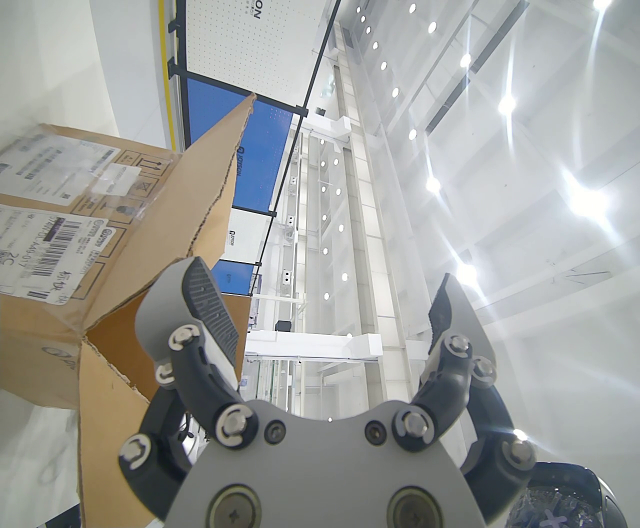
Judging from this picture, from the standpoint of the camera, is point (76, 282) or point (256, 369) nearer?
point (76, 282)

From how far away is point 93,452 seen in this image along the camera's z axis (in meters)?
0.134

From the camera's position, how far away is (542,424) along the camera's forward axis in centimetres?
291.6

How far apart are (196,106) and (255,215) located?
1.445 meters

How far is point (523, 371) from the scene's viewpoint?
10.763 ft

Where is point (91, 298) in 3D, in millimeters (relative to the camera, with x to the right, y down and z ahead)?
(-167, 24, 160)

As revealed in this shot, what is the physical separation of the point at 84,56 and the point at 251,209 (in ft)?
10.159

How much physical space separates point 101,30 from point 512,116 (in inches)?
190.41

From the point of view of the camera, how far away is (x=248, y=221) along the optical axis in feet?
11.188

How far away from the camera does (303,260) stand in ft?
24.394

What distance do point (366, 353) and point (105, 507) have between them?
6.049m

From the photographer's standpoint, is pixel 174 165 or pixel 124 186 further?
pixel 174 165

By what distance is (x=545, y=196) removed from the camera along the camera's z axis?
3.457 metres

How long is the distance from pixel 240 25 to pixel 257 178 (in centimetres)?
140.2

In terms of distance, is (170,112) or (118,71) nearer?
(118,71)

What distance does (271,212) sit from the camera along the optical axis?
130.11 inches

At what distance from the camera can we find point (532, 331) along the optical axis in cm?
341.3

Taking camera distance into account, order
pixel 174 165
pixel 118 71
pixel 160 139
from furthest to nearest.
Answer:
1. pixel 160 139
2. pixel 118 71
3. pixel 174 165

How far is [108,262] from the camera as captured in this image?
0.178 metres

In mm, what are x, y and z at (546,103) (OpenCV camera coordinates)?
(3060, -2261, 3037)

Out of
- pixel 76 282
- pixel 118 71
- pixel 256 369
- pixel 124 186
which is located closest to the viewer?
pixel 76 282

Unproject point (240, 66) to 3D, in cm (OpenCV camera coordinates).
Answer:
(-71.2, -160.7, 186.2)

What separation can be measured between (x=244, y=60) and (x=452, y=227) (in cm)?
443.5
